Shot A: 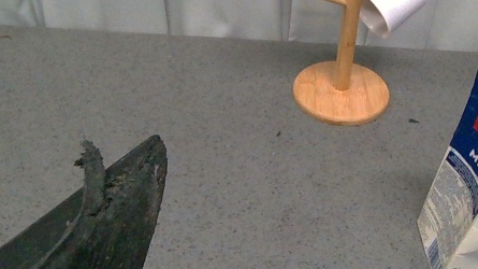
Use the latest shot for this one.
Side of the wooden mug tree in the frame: right.
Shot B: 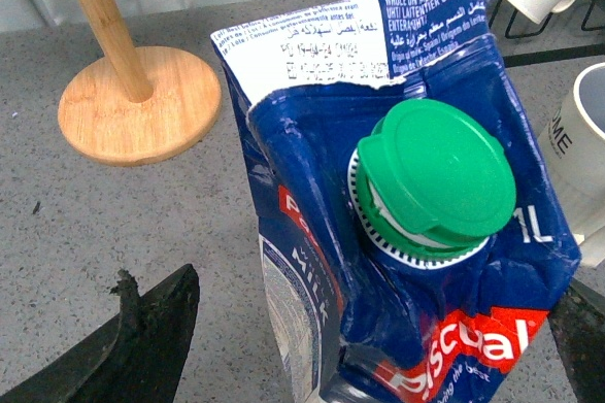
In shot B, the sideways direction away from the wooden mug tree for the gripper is right.
